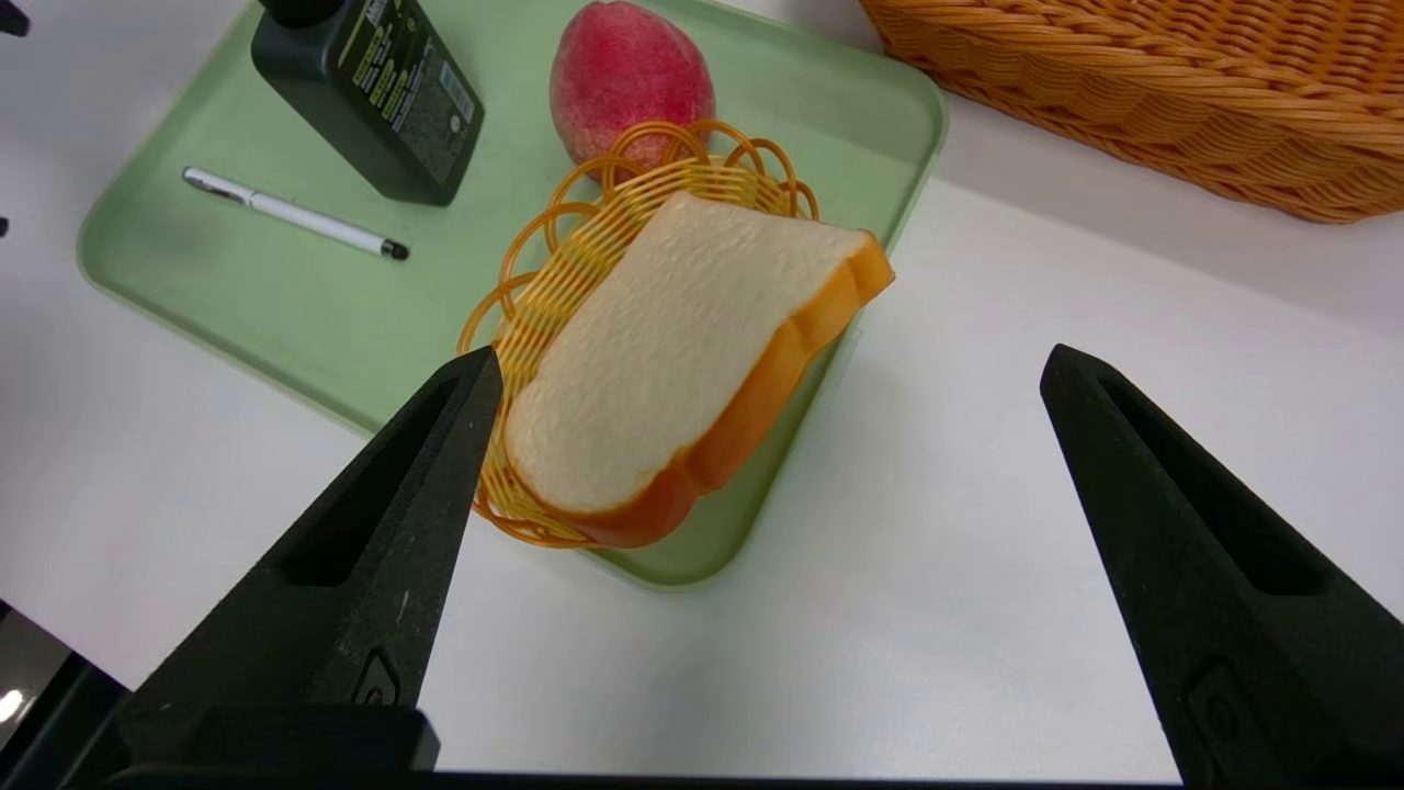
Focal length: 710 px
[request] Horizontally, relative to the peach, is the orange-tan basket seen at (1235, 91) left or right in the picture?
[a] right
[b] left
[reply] a
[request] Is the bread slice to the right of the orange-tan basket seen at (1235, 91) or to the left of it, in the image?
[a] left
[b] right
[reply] a
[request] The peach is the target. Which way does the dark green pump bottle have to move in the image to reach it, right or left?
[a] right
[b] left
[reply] a
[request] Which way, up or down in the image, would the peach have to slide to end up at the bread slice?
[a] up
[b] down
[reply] b
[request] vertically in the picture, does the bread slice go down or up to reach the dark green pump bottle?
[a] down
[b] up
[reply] b
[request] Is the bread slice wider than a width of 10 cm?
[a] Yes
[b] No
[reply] a
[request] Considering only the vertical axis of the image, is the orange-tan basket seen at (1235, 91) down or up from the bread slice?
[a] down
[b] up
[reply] b
